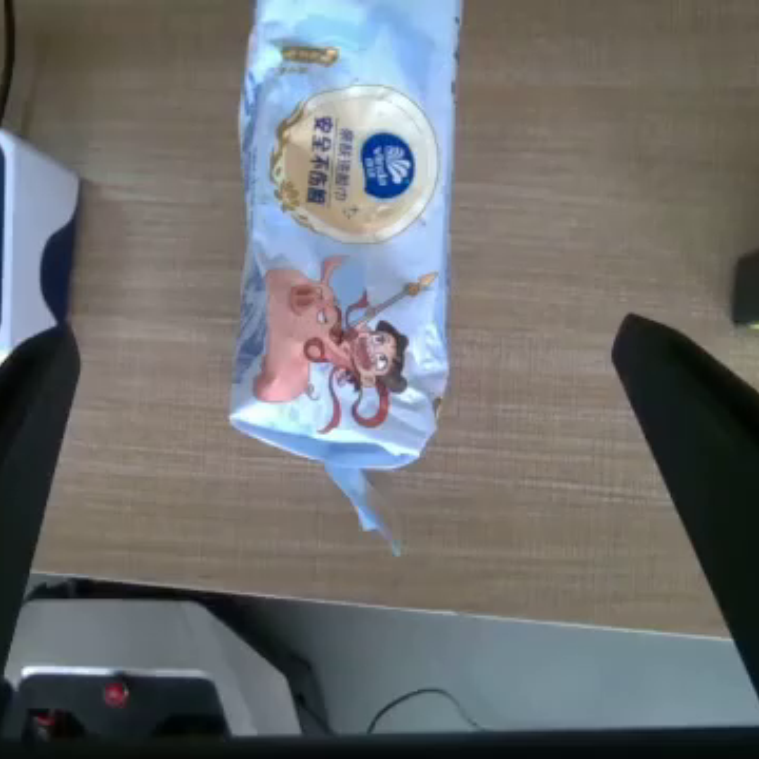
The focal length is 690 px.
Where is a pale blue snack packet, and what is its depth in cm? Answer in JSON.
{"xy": [348, 81], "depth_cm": 25.8}
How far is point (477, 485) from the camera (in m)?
0.333
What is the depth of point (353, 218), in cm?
25.3
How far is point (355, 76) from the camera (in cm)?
25.8
